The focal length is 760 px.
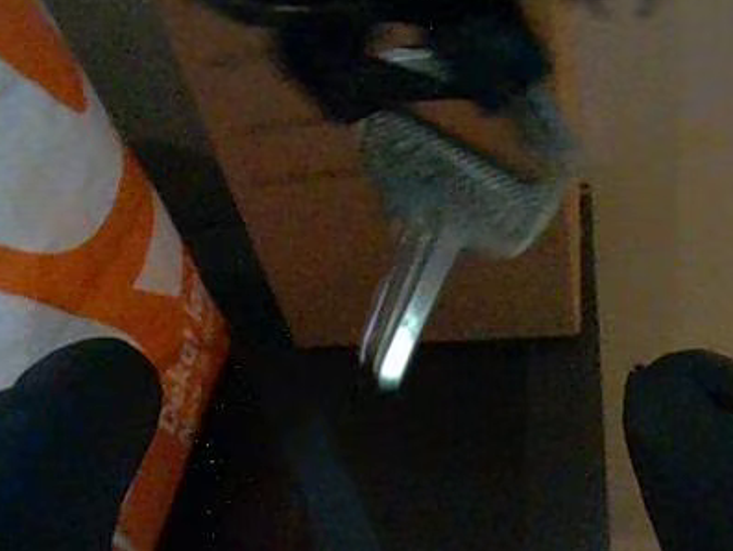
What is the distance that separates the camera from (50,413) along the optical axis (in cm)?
7.4

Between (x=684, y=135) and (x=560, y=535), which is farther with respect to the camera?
(x=684, y=135)

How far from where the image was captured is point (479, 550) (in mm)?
347

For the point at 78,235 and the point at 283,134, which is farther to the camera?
the point at 283,134

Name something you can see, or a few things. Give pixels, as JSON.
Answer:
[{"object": "silver key", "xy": [429, 233]}]

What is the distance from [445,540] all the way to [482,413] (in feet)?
0.26

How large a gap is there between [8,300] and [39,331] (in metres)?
0.02

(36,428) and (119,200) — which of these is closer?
(36,428)

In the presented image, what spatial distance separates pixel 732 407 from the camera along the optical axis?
8.1cm

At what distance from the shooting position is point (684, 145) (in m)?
0.54

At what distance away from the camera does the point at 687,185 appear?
564 millimetres

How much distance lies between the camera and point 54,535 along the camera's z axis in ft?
0.23

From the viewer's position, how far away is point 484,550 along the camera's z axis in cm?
34.7

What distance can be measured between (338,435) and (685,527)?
34.7cm

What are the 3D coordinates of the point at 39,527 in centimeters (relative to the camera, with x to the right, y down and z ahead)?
(-3.0, 2.3, 6.6)

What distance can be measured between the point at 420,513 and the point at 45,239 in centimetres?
21.9

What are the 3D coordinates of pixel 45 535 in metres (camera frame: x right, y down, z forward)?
(-0.030, 0.024, 0.067)

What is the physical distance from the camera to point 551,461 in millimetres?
375
